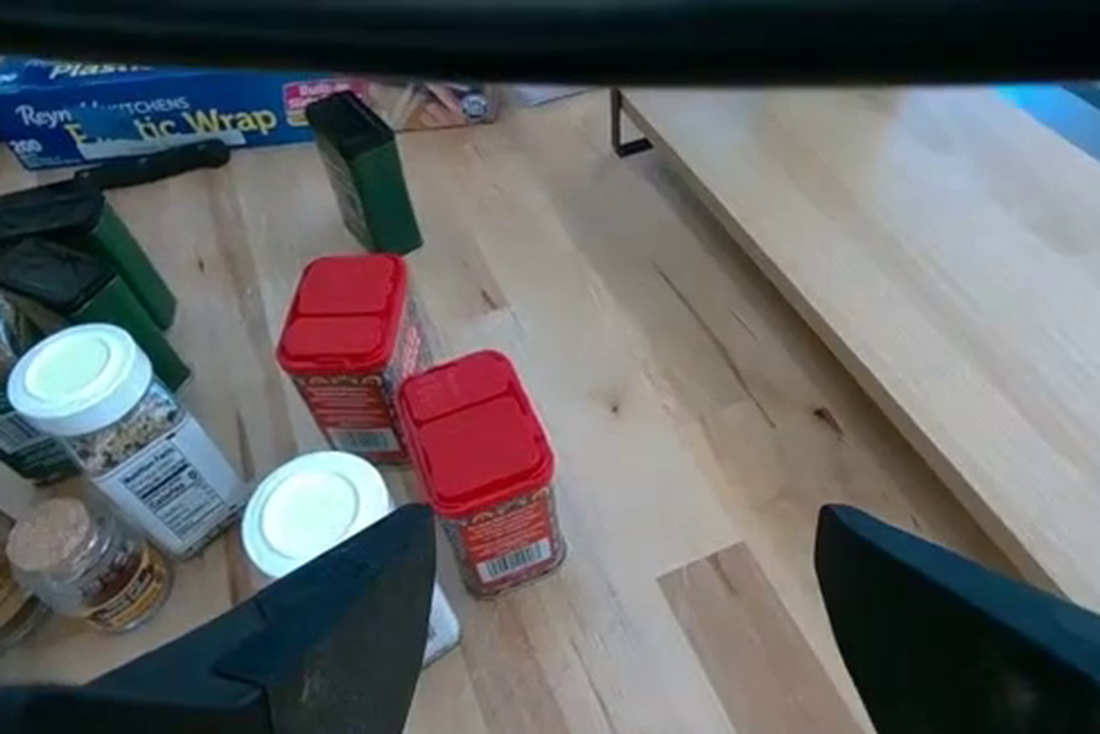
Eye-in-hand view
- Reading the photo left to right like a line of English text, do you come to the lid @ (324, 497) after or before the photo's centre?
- before
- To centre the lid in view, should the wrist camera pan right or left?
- left
